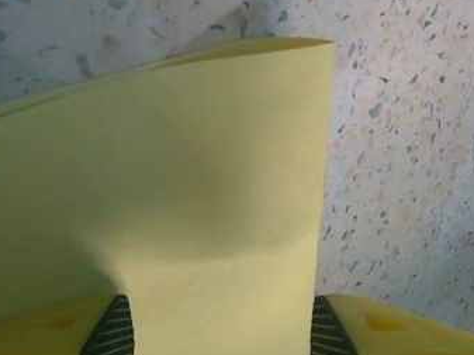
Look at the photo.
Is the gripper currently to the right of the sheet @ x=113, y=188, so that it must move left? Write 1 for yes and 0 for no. 1
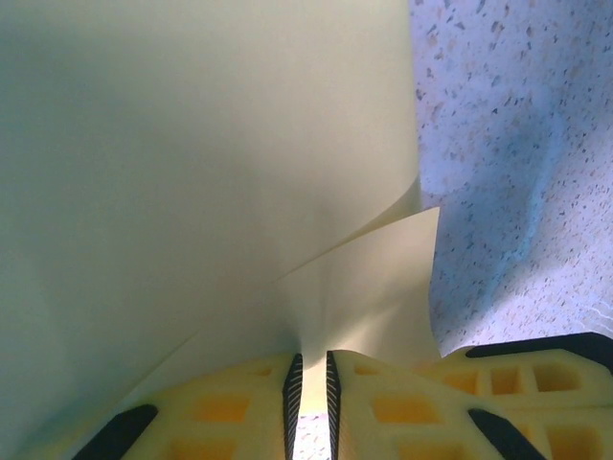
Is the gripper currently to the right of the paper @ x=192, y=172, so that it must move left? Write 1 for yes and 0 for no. 1
